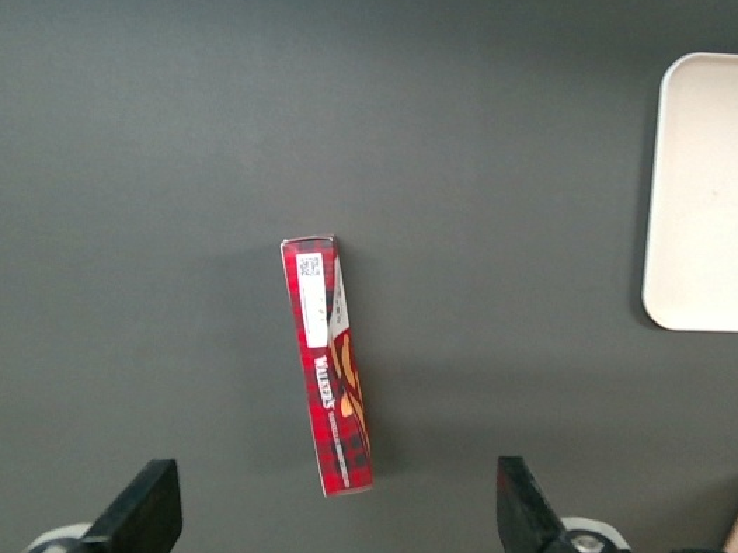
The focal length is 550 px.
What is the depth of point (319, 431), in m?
0.487
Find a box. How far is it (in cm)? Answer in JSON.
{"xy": [329, 362], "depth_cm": 46.7}
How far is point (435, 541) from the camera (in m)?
0.564
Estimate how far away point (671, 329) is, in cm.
55.3
